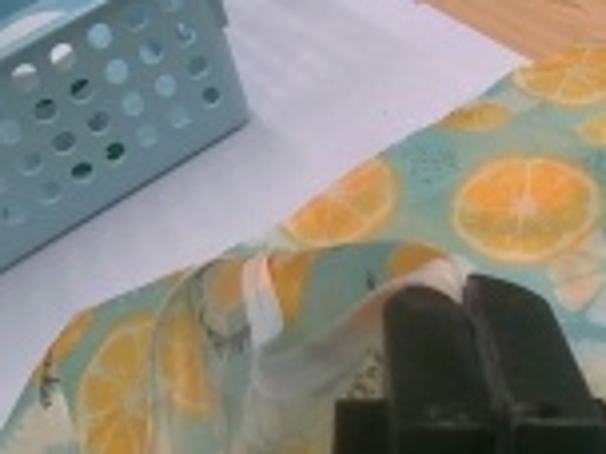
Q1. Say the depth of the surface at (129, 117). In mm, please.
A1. About 342 millimeters.

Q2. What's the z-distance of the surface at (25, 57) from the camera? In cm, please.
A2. About 30.7 centimeters.

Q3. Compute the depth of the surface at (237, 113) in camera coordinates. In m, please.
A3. About 0.370 meters.

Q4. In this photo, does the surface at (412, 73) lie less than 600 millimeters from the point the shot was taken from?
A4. Yes.

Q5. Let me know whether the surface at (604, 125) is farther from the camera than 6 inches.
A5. Yes.

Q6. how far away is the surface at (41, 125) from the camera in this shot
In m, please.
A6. About 0.323 meters.

